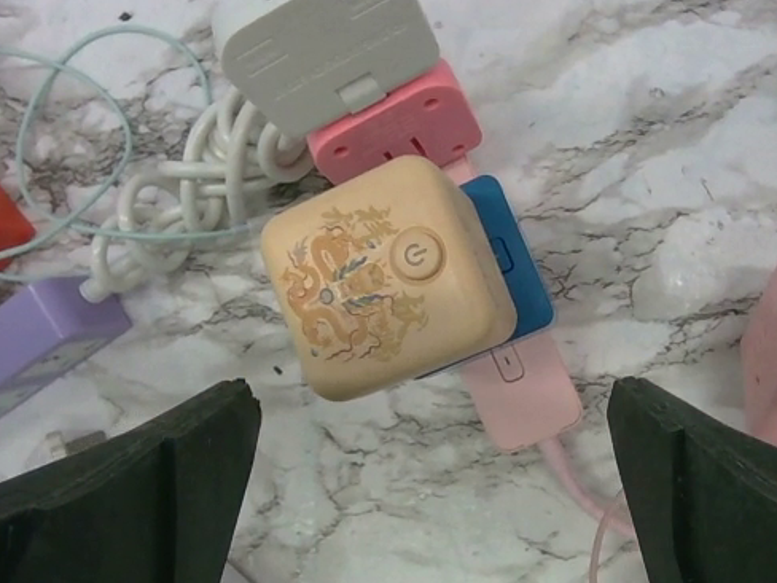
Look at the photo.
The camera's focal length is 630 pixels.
If you moved straight from the lens to each object at the same pace, which trip, to the beige square plug located at column 384, row 269 or the pink plug located at column 427, row 118, would be slower? the pink plug
If you scatter-plot the objects' pixel coordinates on matplotlib's default y-up axes without inverting them, which of the grey-white adapter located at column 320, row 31 or the beige square plug located at column 384, row 269 is plotted higher? the beige square plug
